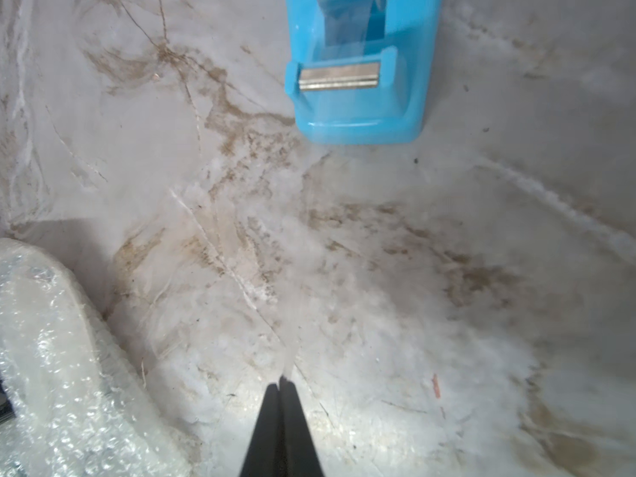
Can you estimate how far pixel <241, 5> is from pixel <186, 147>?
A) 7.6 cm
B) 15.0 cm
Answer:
A) 7.6 cm
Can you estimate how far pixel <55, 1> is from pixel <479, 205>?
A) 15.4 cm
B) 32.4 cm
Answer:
B) 32.4 cm
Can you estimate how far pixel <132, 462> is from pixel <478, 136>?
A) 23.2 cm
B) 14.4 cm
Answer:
A) 23.2 cm
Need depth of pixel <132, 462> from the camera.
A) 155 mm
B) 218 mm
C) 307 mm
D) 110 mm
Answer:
A) 155 mm
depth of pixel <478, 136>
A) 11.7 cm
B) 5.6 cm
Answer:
A) 11.7 cm
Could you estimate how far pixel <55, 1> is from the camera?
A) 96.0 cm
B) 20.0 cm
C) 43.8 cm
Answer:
B) 20.0 cm
